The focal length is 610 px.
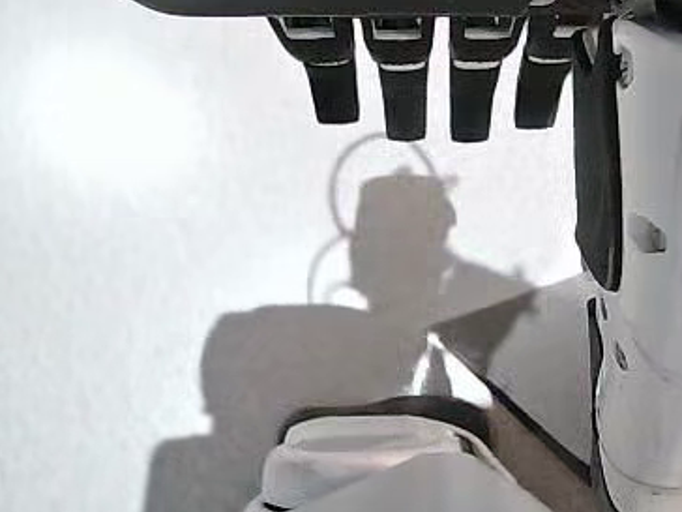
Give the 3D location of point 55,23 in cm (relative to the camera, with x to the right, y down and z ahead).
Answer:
(-25.8, -21.4, 58.6)

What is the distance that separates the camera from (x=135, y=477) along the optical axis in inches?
22.16

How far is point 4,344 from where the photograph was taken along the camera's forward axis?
1.880ft

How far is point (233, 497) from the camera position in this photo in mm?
559

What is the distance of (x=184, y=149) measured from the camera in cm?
57.6

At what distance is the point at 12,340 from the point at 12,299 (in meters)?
0.034

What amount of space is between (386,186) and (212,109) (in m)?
0.174

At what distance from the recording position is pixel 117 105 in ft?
1.903

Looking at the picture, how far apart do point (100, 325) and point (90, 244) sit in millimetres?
69

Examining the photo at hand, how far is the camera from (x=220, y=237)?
1.871ft

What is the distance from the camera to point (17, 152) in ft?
1.909

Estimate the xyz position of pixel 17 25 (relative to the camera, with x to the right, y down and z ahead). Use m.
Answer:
(-0.289, -0.211, 0.587)

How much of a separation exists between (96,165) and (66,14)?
0.146 meters

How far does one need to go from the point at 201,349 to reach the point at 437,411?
0.693 feet

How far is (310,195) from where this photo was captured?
1.867 feet

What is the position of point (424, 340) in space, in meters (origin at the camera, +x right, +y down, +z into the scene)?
(0.076, 0.075, 0.559)

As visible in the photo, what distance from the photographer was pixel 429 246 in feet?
1.845

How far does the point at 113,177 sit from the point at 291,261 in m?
0.173
